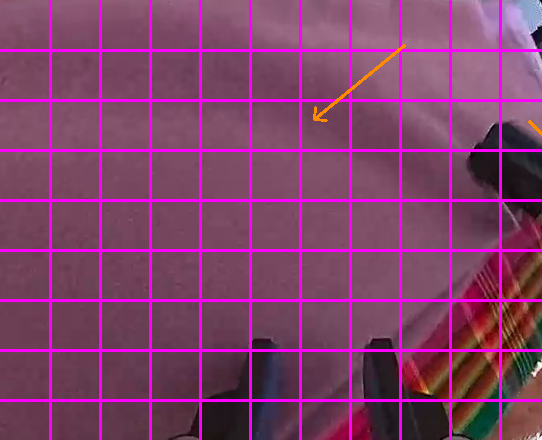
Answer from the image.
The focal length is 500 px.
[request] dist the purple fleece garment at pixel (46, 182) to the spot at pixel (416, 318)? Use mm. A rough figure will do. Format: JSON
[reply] {"answer_mm": 127}
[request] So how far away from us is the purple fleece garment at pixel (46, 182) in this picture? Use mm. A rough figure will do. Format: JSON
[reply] {"answer_mm": 118}
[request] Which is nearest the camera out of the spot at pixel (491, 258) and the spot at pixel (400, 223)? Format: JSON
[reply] {"answer": "spot at pixel (400, 223)"}
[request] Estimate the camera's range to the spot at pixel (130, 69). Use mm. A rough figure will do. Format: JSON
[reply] {"answer_mm": 135}
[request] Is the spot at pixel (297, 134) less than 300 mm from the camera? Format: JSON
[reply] {"answer": true}
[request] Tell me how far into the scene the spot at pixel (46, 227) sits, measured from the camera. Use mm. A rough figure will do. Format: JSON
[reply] {"answer_mm": 115}
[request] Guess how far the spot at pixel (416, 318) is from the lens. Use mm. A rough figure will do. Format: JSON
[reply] {"answer_mm": 166}
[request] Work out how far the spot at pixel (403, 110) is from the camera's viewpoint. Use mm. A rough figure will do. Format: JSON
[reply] {"answer_mm": 179}
